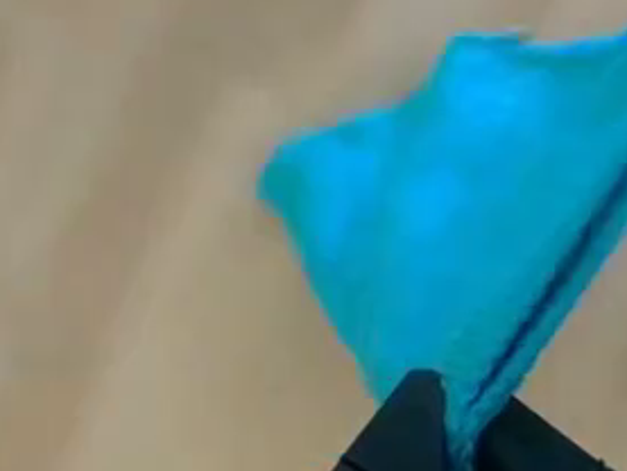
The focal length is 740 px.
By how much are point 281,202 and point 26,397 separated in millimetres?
151

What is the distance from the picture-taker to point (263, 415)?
0.353m

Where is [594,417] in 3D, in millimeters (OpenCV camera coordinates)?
(143, 93, 357)

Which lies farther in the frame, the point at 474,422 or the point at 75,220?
the point at 75,220

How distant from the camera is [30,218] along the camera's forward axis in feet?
1.182

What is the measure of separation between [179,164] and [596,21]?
228 millimetres

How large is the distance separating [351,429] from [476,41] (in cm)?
20.6

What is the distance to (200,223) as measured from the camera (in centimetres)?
36.2

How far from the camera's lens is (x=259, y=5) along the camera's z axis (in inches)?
14.80

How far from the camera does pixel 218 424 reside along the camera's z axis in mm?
352

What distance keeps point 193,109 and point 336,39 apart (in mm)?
79

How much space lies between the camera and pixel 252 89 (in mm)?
371

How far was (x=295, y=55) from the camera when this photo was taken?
0.374m

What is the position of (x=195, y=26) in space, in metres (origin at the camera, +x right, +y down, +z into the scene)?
(-0.056, -0.102, 0.374)

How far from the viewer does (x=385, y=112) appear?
1.210 ft

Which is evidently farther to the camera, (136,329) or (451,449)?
(136,329)

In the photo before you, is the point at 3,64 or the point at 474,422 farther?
the point at 3,64

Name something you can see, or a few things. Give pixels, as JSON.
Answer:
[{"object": "teal towel", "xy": [469, 377]}]
